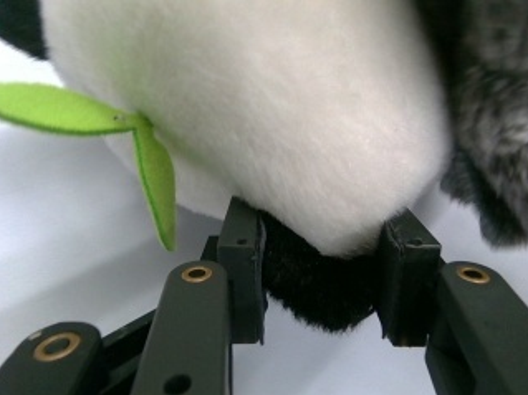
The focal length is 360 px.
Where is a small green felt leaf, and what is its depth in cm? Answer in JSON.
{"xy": [156, 167], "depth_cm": 9.4}
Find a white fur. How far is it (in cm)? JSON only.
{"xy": [282, 86], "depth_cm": 8.3}
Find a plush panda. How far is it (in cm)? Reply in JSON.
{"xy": [321, 103], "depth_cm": 8.9}
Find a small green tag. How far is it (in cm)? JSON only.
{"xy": [86, 116], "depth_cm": 7.8}
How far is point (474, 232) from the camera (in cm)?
23.6
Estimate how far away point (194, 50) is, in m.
0.087
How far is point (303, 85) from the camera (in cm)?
8.8
